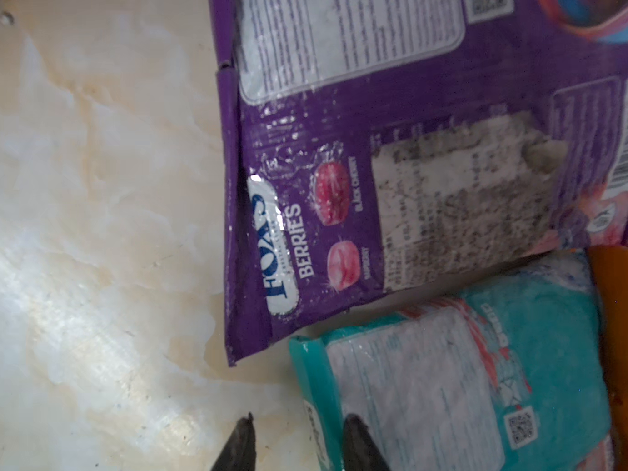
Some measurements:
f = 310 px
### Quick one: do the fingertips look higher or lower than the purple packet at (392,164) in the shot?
Lower.

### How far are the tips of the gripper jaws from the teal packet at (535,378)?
Around 9.6cm.

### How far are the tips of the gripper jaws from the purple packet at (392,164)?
Around 8.2cm.

